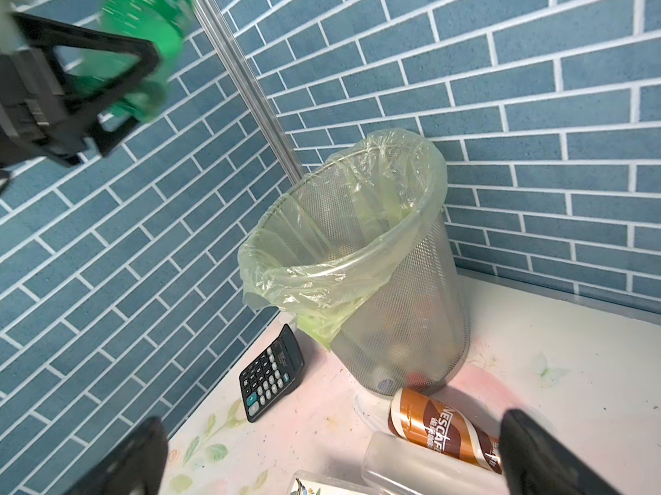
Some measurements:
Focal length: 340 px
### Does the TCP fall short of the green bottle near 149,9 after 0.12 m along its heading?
Yep

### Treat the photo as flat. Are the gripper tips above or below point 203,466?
Above

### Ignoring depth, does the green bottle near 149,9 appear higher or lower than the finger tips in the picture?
Higher

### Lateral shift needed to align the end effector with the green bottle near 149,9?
Left: 14 cm

